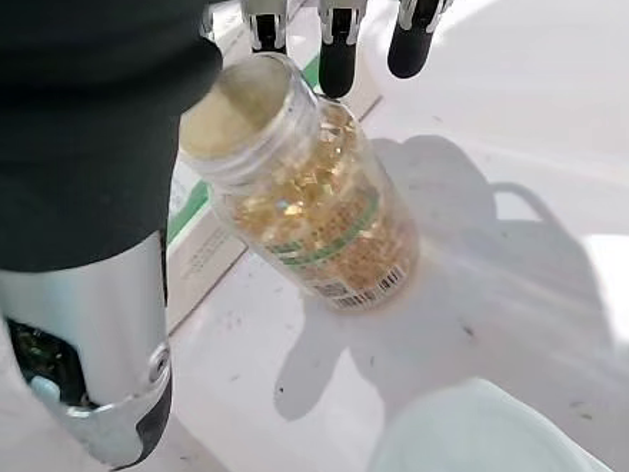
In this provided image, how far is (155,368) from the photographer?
0.081m

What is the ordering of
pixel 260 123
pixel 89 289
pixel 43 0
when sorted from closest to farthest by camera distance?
pixel 43 0 < pixel 89 289 < pixel 260 123

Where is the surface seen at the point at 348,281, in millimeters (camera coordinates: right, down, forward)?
(12, 16, 156)

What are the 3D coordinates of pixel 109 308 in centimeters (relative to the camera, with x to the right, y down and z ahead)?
(-3.1, 1.1, 6.7)

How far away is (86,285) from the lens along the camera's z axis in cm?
6.2

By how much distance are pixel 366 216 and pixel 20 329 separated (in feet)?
0.332

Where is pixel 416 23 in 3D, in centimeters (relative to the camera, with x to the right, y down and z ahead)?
(3.0, -6.2, 12.5)

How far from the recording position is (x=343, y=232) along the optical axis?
14.2 centimetres

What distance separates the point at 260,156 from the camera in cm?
11.8

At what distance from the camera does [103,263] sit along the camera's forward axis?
2.40 inches

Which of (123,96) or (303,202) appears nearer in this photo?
(123,96)

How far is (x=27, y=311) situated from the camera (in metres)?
0.063

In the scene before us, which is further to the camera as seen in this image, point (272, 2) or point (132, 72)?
point (272, 2)

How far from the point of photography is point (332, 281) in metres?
0.155

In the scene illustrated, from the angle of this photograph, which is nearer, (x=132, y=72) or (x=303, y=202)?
(x=132, y=72)

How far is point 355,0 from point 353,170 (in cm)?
4.9

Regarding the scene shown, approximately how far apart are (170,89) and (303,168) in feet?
0.251

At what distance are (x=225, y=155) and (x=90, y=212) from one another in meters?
0.063

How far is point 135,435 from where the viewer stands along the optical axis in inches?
3.39

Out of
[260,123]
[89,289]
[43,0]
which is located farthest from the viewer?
[260,123]

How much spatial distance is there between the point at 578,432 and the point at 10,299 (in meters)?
0.138

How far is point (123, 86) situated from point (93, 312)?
0.035 metres

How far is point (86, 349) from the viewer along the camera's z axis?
0.069 metres
